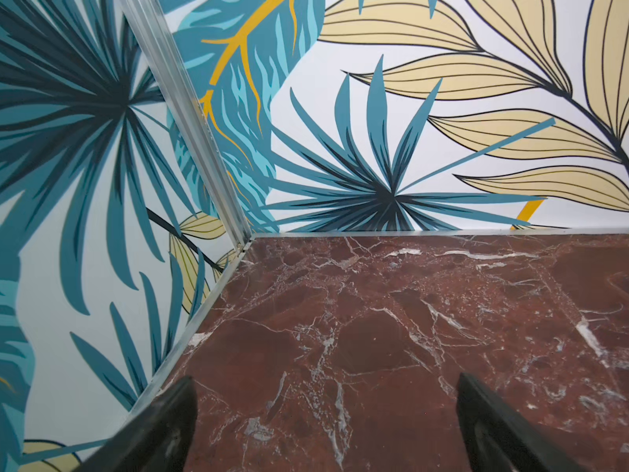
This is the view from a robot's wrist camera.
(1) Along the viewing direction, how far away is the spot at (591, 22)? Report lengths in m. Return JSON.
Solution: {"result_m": 0.270}
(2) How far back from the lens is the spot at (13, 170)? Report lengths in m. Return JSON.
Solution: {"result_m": 0.262}
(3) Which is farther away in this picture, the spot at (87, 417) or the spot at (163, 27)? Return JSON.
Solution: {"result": "spot at (163, 27)"}
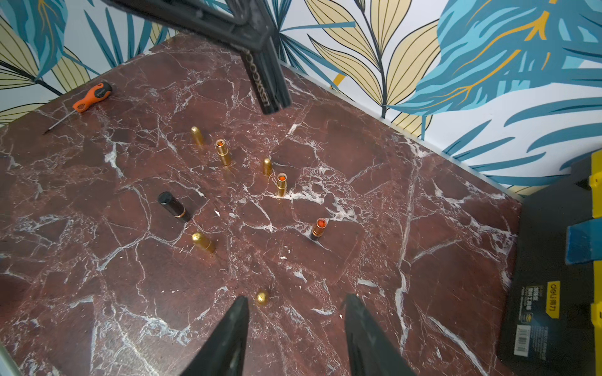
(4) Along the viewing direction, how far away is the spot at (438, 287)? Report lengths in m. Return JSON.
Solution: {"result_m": 0.367}
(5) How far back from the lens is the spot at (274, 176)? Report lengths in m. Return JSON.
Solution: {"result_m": 0.438}
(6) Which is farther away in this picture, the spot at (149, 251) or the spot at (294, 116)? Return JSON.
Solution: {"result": "spot at (294, 116)"}
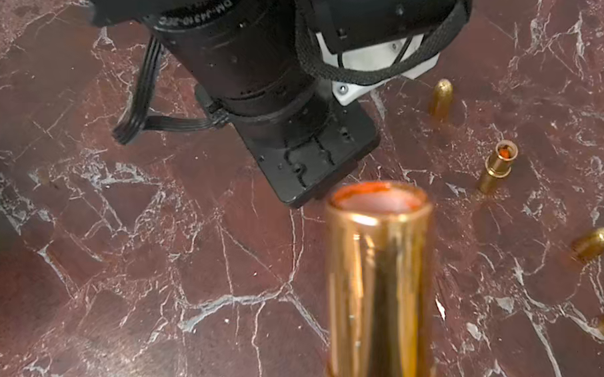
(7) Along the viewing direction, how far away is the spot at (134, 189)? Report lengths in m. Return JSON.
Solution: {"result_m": 0.405}
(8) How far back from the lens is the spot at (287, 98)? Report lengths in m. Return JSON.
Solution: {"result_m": 0.216}
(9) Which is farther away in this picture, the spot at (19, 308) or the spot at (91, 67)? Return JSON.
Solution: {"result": "spot at (91, 67)"}
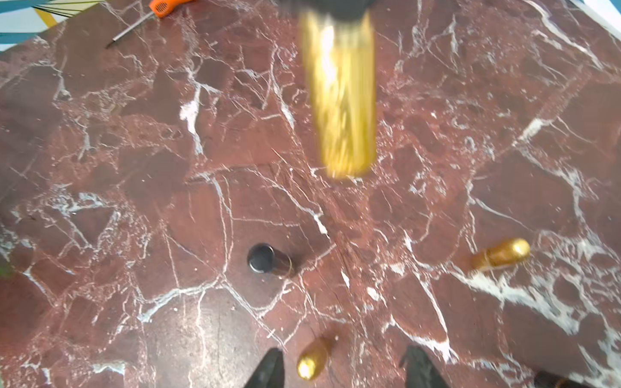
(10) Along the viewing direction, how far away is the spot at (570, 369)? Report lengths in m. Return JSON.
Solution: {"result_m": 0.216}
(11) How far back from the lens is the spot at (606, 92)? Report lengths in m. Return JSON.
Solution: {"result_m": 0.285}
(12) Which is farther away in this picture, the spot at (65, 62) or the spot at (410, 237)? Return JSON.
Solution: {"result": "spot at (65, 62)"}
